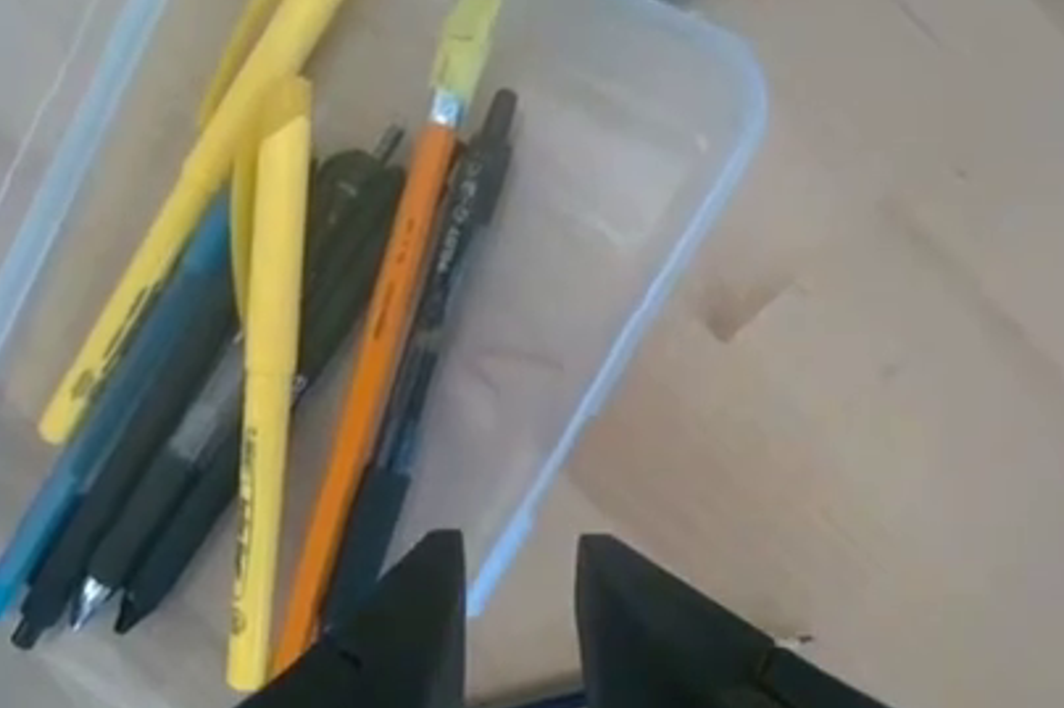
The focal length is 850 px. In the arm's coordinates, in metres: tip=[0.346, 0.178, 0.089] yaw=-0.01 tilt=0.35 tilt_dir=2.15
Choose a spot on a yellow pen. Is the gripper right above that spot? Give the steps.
Yellow pen: at (306, 11)
Going straight down, the gripper lands at: (561, 498)
Offset right in the picture: about -0.057 m
Offset up in the picture: about 0.110 m
Picture right, in the arm's axes = (cos(yaw), sin(yaw)) = (cos(-0.01), sin(-0.01)) = (1.000, -0.010)
Picture up, in the arm's axes = (-sin(yaw), cos(yaw)) = (0.010, 1.000)
Move = offset right * picture right + offset up * picture up = -0.057 * (1.000, -0.010) + 0.110 * (0.010, 1.000) = (-0.056, 0.111) m
Target = tip + move = (0.346, 0.178) + (-0.056, 0.111) = (0.290, 0.289) m
Distance to move = sqrt((-0.056)^2 + 0.111^2) = 0.124 m
Lined up (within 0.02 m)? 0.124 >= 0.02, so no
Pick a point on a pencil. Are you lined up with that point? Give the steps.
Pencil: at (464, 51)
Going straight down, the gripper lands at: (561, 498)
Offset right in the picture: about -0.019 m
Offset up in the picture: about 0.095 m
Picture right, in the arm's axes = (cos(yaw), sin(yaw)) = (cos(-0.01), sin(-0.01)) = (1.000, -0.010)
Picture up, in the arm's axes = (-sin(yaw), cos(yaw)) = (0.010, 1.000)
Move = offset right * picture right + offset up * picture up = -0.019 * (1.000, -0.010) + 0.095 * (0.010, 1.000) = (-0.018, 0.095) m
Target = tip + move = (0.346, 0.178) + (-0.018, 0.095) = (0.328, 0.273) m
Distance to move = sqrt((-0.018)^2 + 0.095^2) = 0.097 m
Lined up (within 0.02 m)? 0.097 >= 0.02, so no
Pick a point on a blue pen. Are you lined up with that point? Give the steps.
Blue pen: at (159, 330)
Going straight down, the gripper lands at: (561, 498)
Offset right in the picture: about -0.093 m
Offset up in the picture: about 0.039 m
Picture right, in the arm's axes = (cos(yaw), sin(yaw)) = (cos(-0.01), sin(-0.01)) = (1.000, -0.010)
Picture up, in the arm's axes = (-sin(yaw), cos(yaw)) = (0.010, 1.000)
Move = offset right * picture right + offset up * picture up = -0.093 * (1.000, -0.010) + 0.039 * (0.010, 1.000) = (-0.093, 0.040) m
Target = tip + move = (0.346, 0.178) + (-0.093, 0.040) = (0.253, 0.218) m
Distance to move = sqrt((-0.093)^2 + 0.040^2) = 0.101 m
Lined up (within 0.02 m)? 0.101 >= 0.02, so no
